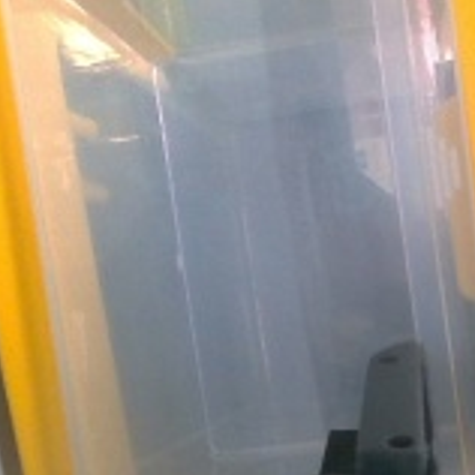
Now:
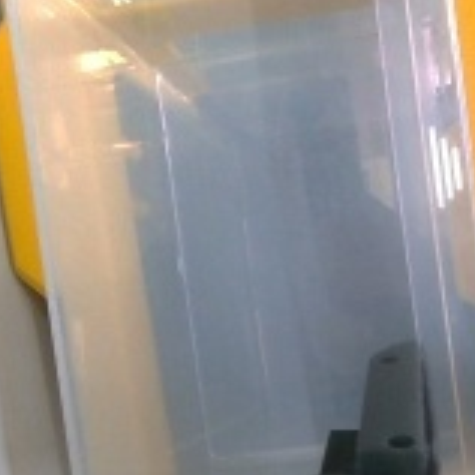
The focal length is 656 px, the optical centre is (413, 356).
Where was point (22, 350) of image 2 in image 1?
out of view
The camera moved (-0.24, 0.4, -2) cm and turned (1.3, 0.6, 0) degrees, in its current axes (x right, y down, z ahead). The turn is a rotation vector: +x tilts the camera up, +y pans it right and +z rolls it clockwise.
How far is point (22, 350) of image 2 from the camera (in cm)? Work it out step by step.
In image 1: out of view, so can't triangulate
Estimated depth ≈ 14.8 cm
